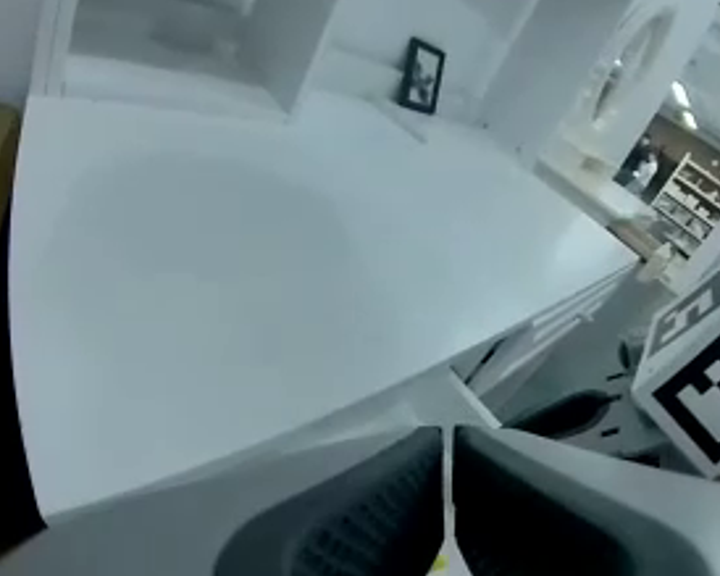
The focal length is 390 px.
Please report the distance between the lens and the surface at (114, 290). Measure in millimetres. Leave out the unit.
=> 210
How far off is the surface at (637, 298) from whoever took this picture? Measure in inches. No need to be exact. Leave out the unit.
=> 114
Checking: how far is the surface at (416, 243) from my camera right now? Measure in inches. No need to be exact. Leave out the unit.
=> 15
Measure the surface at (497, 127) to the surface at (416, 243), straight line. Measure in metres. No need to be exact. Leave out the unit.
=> 0.79
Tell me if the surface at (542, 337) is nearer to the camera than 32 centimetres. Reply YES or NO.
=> NO
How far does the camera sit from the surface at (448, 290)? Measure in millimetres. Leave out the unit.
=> 339
